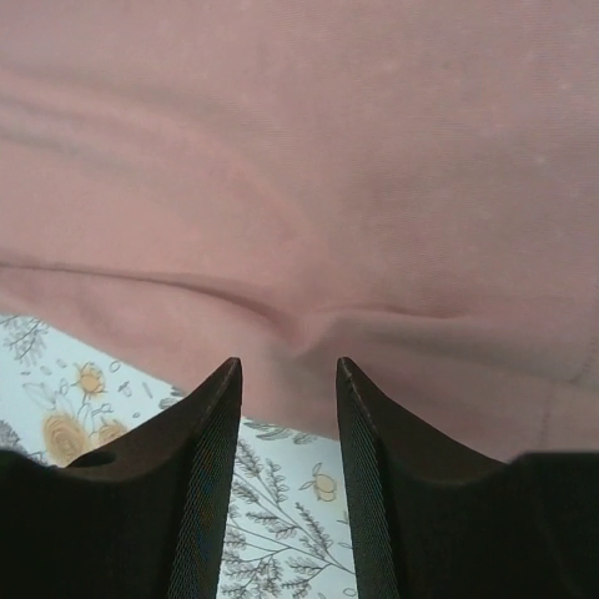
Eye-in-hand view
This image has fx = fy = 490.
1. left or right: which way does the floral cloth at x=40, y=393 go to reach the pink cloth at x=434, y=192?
right
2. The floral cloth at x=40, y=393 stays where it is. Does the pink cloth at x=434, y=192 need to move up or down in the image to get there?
down
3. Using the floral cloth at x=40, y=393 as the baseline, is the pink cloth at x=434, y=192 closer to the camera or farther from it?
closer
